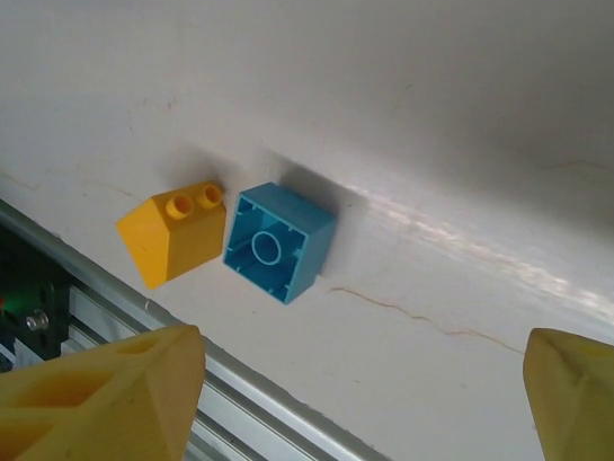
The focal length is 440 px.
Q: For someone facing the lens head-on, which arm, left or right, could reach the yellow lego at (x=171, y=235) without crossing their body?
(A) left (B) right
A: B
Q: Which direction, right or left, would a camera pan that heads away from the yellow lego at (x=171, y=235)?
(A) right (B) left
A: A
